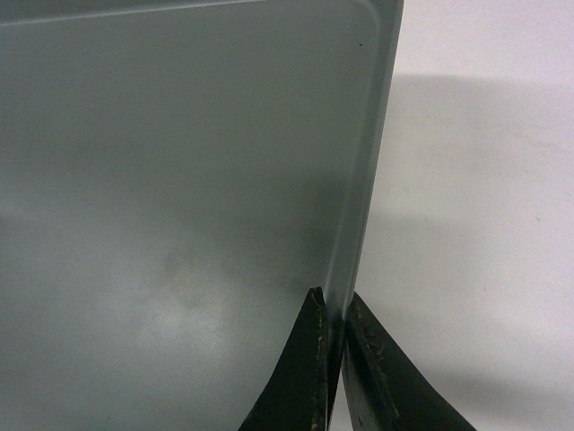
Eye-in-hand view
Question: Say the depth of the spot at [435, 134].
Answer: about 19.9 centimeters

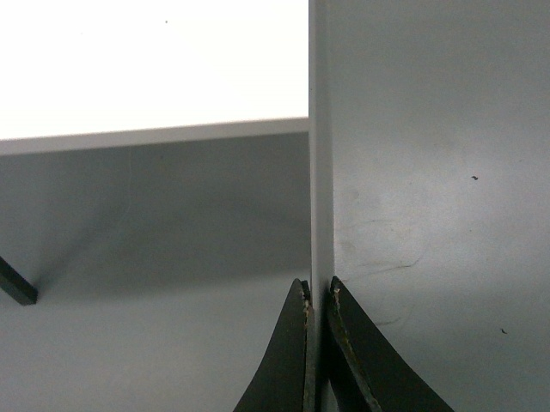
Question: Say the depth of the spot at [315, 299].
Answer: about 9.5 centimeters

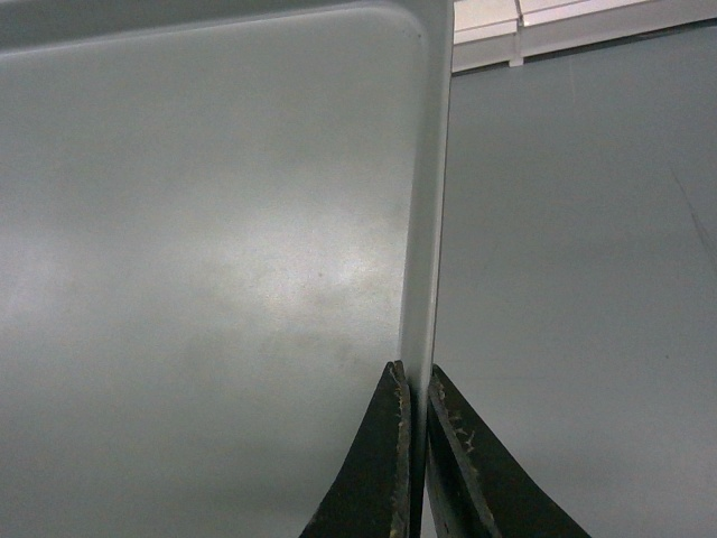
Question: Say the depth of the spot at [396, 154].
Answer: about 12.6 centimeters

